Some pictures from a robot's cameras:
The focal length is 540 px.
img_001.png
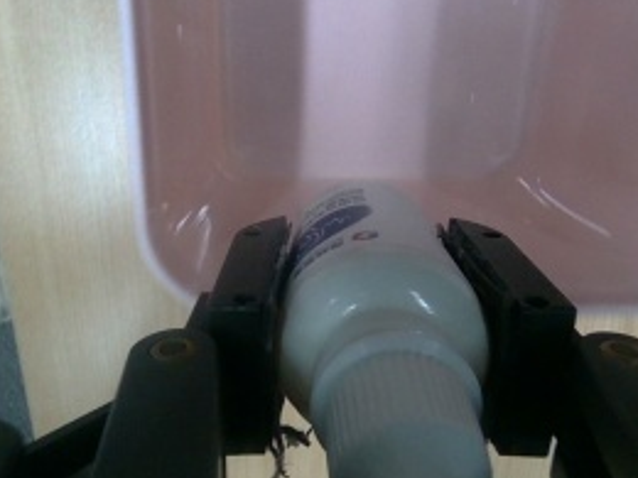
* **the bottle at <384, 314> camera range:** 7 centimetres
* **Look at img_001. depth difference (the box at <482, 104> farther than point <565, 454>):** 17 centimetres
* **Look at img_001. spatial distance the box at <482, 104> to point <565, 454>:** 20 centimetres
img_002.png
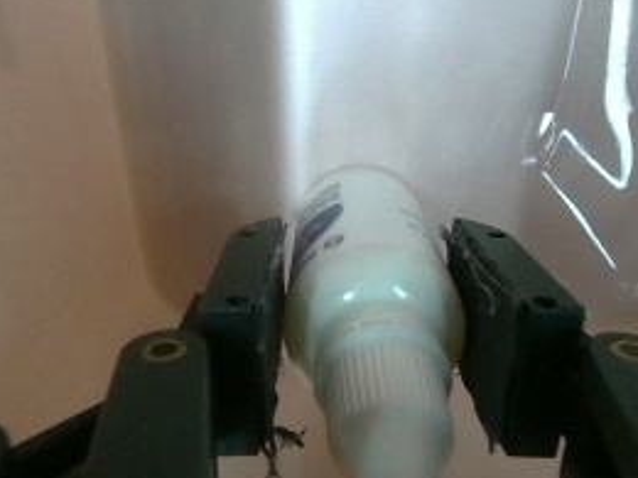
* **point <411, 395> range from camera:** 6 centimetres
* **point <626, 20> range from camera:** 11 centimetres
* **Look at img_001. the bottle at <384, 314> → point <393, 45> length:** 19 centimetres
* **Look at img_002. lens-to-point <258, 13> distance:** 11 centimetres
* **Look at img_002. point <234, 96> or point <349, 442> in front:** point <349, 442>
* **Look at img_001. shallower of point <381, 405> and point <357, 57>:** point <381, 405>
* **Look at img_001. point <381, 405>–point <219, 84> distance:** 20 centimetres
